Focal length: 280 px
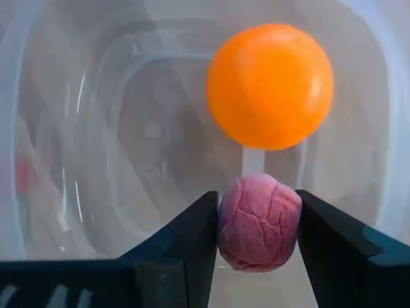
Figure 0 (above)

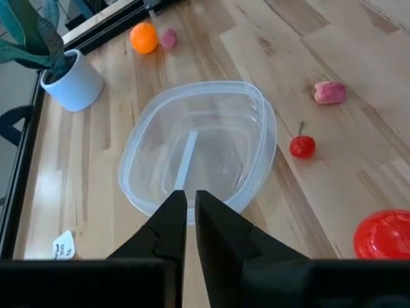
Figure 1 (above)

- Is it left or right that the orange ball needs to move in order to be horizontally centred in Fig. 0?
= left
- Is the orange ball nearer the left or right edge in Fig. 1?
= left
